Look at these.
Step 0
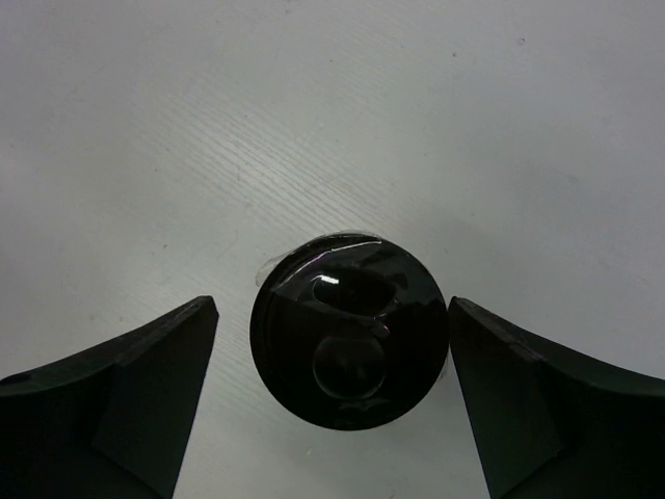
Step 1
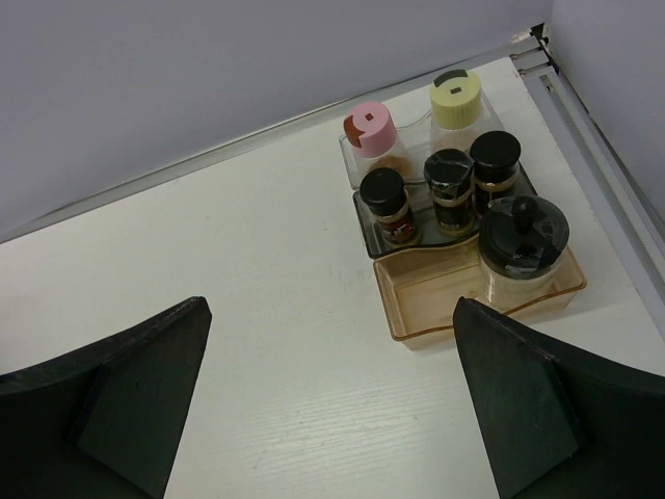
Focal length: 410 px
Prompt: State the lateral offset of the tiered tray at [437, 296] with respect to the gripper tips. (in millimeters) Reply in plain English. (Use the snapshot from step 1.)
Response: The left/right gap between the gripper fingers and the tiered tray at [437, 296] measures 108 mm right.

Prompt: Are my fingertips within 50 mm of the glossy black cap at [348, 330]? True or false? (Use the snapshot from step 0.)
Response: True

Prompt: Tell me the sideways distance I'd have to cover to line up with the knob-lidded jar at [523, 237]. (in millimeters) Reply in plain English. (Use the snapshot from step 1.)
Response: Laterally, the knob-lidded jar at [523, 237] lies away from the gripper tips by 140 mm right.

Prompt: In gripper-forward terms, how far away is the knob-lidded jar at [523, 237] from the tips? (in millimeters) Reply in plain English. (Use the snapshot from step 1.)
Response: The forward offset of the knob-lidded jar at [523, 237] from the gripper's fingertips along the tool axis is 118 mm.

